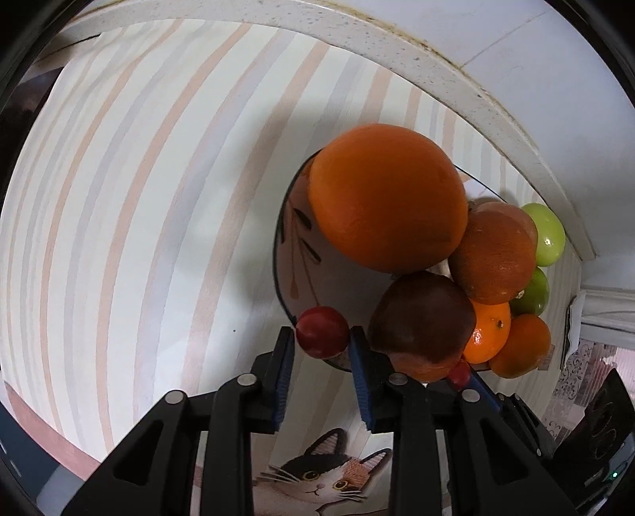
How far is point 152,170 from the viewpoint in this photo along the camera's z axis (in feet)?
0.41

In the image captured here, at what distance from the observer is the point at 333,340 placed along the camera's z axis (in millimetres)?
106

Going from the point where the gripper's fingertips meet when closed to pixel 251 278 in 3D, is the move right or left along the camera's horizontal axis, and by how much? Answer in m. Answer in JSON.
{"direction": "left", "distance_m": 0.041}

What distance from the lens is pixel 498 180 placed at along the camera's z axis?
0.20 metres

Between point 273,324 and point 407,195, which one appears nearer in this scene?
point 407,195

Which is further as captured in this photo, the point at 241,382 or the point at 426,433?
the point at 241,382

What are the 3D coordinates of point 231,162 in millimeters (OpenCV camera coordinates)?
(-56, -69, 139)

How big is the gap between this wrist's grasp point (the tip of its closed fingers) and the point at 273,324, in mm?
33

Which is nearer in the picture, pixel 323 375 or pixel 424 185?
pixel 424 185

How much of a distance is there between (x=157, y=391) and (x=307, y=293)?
13.1cm

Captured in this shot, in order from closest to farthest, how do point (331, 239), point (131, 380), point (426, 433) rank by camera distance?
point (426, 433) → point (331, 239) → point (131, 380)

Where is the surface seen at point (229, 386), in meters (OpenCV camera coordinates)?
(-0.030, 0.040, 0.072)

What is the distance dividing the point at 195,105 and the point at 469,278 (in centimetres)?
20.7

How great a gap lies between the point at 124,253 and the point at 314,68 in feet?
0.66

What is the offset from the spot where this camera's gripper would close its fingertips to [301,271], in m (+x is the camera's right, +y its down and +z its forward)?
(-0.009, -0.033, 0.002)

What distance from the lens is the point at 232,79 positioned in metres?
0.13

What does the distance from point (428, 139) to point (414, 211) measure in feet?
0.12

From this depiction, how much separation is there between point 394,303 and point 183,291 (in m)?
0.12

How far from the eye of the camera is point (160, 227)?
0.13m

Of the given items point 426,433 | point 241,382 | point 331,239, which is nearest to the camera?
point 426,433

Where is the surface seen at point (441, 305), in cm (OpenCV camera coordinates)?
(5.9, 1.7, 10.5)

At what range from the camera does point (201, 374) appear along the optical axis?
13.7cm

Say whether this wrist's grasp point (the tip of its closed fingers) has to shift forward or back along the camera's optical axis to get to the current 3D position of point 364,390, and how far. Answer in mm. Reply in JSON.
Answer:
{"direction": "back", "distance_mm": 55}

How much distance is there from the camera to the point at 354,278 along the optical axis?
0.499ft

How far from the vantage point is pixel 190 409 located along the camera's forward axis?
64 millimetres

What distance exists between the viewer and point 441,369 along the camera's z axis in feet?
0.34

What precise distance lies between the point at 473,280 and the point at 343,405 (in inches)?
5.02
